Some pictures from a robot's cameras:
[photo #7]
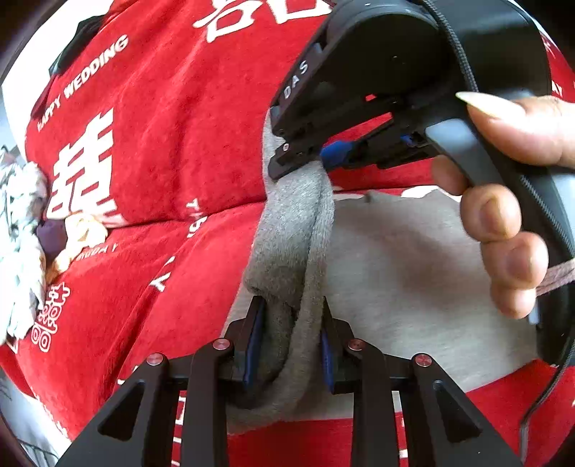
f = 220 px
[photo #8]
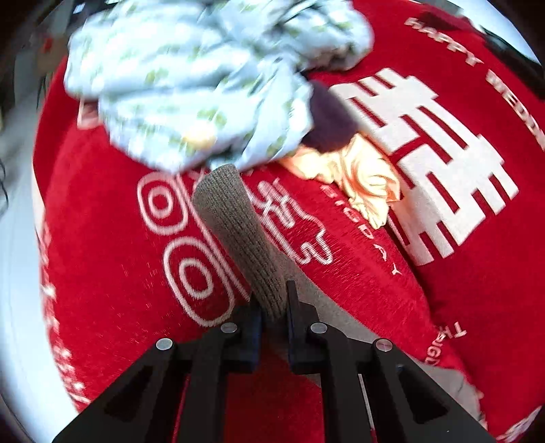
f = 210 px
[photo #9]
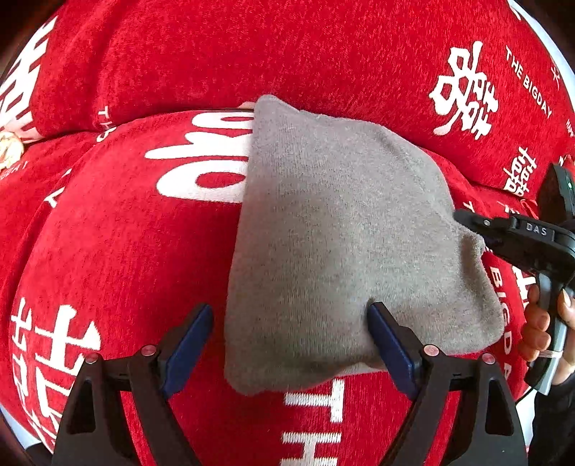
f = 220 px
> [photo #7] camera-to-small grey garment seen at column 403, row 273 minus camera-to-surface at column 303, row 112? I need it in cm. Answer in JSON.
{"result_cm": 12.3}
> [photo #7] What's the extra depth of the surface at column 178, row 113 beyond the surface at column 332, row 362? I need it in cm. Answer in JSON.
{"result_cm": 20.1}
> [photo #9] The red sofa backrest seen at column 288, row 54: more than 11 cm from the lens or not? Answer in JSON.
{"result": true}
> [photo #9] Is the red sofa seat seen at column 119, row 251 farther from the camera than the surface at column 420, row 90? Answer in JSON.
{"result": false}
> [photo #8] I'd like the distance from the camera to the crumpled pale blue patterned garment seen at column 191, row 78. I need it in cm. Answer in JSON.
{"result_cm": 20.6}
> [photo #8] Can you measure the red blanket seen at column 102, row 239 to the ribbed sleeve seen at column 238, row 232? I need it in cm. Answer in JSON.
{"result_cm": 16.4}
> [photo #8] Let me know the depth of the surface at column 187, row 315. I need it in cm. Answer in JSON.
{"result_cm": 14.7}
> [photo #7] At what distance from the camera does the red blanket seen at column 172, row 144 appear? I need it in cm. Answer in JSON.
{"result_cm": 30.3}
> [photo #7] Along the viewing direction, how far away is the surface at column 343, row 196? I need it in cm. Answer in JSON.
{"result_cm": 35.2}
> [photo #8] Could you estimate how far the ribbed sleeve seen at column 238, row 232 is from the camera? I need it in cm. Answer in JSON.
{"result_cm": 8.3}
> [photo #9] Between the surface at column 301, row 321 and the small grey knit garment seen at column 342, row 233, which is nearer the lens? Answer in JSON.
{"result": "surface at column 301, row 321"}
